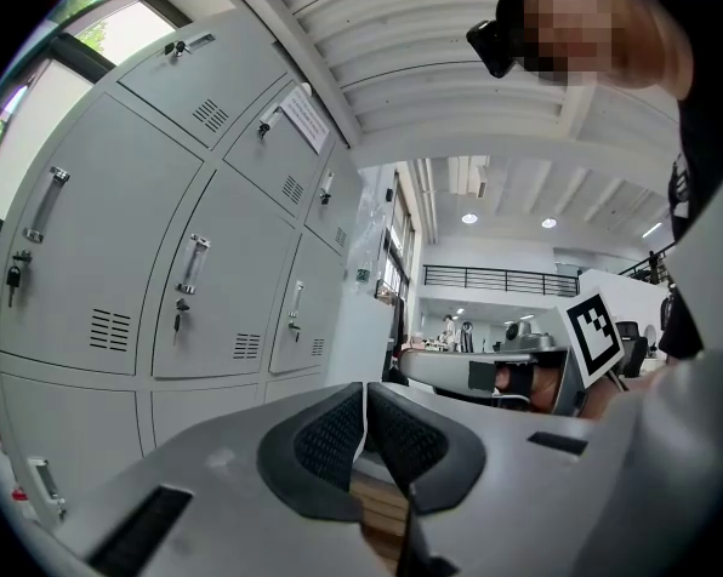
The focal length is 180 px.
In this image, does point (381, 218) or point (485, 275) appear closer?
point (381, 218)

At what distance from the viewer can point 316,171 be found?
1.810 ft

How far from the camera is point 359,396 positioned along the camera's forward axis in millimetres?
95

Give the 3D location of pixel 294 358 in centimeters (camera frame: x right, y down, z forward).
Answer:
(-21.0, 21.8, 53.0)

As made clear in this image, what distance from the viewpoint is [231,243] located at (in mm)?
336

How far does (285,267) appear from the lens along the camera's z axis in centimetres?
48.7

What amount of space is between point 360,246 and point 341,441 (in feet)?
2.962

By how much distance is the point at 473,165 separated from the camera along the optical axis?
382.2 centimetres

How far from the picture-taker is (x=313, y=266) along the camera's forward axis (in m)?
0.596

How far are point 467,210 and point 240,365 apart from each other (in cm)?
673.9

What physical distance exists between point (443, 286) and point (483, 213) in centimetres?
279.1

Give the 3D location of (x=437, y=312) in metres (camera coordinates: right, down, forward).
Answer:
(2.550, 0.788, 5.873)

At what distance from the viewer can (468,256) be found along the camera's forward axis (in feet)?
18.871

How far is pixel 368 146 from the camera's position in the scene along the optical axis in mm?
1435

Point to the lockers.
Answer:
[147, 262]

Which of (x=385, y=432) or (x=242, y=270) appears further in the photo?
(x=242, y=270)

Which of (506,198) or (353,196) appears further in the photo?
(506,198)

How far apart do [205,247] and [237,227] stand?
0.086m
